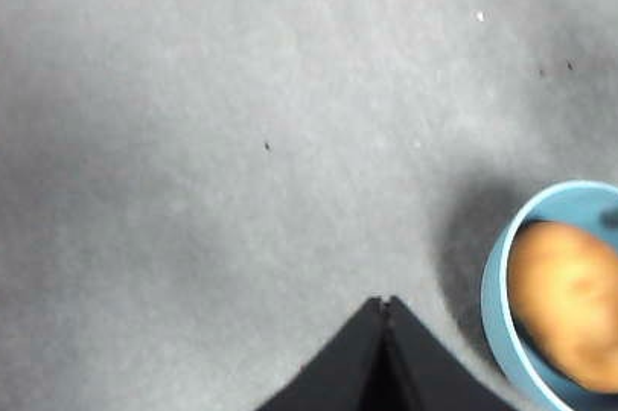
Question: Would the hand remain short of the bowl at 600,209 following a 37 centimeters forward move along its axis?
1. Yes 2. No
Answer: 2

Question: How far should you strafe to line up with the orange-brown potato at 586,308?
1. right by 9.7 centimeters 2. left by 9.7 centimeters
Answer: 1

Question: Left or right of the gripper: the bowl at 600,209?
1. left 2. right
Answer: 2

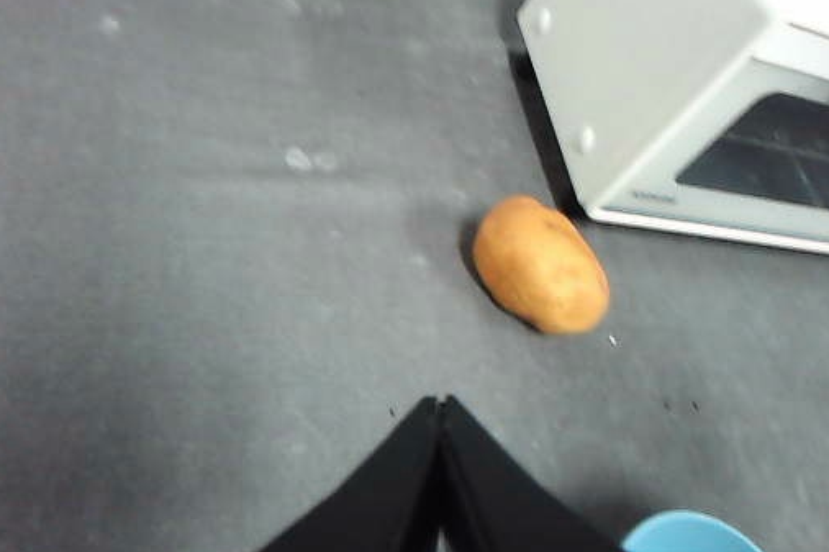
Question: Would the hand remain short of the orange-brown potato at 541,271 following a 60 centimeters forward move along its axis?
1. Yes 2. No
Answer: 2

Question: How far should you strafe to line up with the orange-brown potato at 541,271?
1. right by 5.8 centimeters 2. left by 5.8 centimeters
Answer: 1

